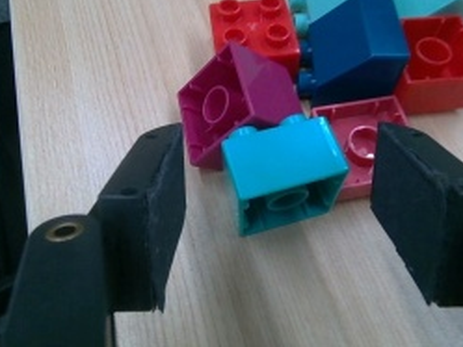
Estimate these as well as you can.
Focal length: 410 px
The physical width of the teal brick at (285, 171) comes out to 3.1cm.
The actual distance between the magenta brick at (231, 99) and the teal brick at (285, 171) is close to 3.2cm.
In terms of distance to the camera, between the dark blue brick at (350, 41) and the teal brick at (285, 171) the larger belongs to the dark blue brick.
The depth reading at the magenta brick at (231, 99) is 12.8cm.
